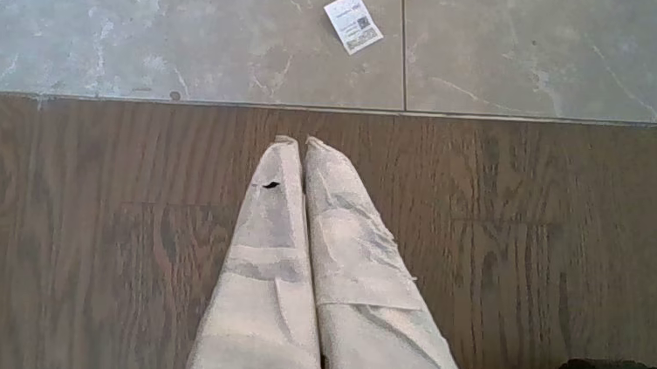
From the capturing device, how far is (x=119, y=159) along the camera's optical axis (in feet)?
2.155

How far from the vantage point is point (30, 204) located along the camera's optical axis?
24.68 inches

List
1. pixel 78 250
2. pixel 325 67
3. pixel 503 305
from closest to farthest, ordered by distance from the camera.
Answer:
pixel 78 250
pixel 503 305
pixel 325 67

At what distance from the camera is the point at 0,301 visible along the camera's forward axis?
59.5cm

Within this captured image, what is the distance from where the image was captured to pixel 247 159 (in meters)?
0.678

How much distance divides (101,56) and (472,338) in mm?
560

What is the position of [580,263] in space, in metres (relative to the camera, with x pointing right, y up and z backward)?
(0.285, -0.091, -0.701)

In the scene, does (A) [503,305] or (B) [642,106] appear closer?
(A) [503,305]

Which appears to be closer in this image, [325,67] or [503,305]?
[503,305]

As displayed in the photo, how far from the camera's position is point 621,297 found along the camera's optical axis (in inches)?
27.45

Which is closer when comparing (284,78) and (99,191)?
(99,191)

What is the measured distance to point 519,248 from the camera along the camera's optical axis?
27.42 inches

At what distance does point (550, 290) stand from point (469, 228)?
112 millimetres

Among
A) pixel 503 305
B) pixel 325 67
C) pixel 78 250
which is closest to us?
pixel 78 250

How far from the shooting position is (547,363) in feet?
2.187

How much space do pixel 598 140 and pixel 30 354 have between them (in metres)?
0.714

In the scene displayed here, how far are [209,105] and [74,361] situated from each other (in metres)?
0.337

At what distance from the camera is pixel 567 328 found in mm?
680

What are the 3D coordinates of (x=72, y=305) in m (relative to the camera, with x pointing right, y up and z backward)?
(-0.289, -0.138, -0.605)

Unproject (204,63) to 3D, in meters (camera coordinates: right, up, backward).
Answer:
(-0.160, 0.154, -0.707)

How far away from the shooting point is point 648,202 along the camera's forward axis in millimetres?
730

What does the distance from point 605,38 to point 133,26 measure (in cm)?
60.6

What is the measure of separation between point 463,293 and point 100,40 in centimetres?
54.2
